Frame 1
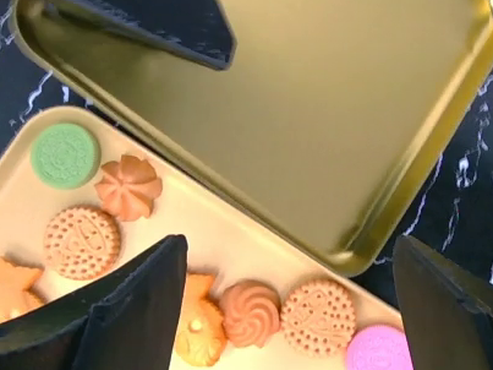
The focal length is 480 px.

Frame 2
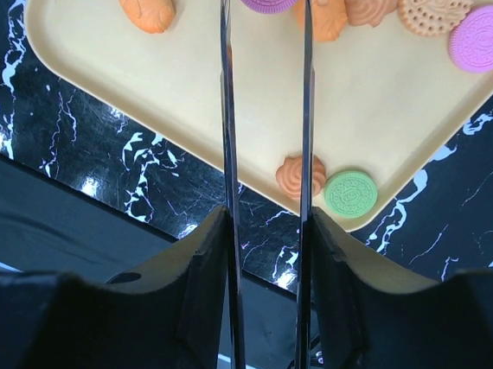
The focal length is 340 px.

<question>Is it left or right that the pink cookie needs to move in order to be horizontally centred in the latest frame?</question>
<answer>left</answer>
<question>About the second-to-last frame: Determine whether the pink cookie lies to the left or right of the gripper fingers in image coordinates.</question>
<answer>right</answer>
